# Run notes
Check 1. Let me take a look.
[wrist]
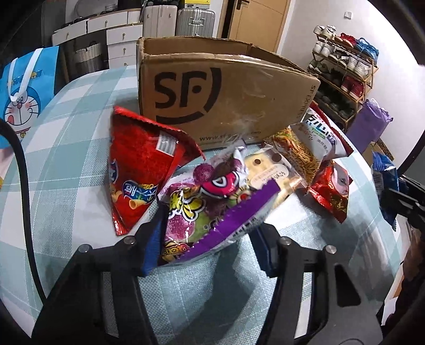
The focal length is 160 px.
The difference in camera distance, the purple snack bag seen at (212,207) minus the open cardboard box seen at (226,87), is -46 millimeters.
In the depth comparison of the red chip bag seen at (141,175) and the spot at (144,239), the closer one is the spot at (144,239).
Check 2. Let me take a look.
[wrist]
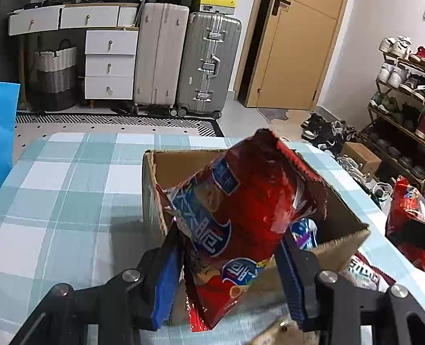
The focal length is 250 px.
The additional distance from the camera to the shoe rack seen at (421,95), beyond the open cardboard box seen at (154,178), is 1030 millimeters.
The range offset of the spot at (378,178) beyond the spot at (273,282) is 1624 millimeters.
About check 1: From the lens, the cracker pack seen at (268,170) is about 205 millimeters away.
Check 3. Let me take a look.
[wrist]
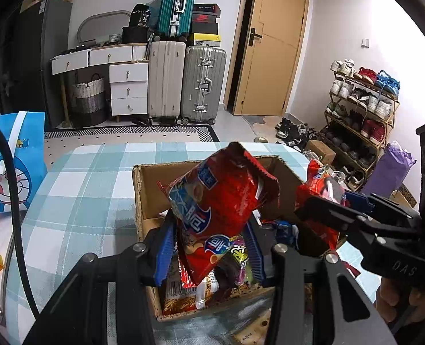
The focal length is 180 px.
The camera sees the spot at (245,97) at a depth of 2560 millimeters.
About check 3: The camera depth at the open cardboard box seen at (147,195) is 278 millimeters.
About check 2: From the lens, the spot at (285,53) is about 2536 millimeters away.
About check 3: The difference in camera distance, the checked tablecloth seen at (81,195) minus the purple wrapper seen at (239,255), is 146 millimeters.
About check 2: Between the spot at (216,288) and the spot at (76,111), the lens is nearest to the spot at (216,288).
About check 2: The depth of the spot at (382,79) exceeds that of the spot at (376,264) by 1270 millimeters.
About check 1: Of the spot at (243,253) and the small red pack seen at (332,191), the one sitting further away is the small red pack seen at (332,191).
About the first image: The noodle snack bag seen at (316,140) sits 197 millimeters from the camera.
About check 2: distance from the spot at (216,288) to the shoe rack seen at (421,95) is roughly 2126 millimeters
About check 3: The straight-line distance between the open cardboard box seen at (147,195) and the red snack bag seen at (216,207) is 208 millimeters.
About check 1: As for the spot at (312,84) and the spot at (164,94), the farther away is the spot at (312,84).
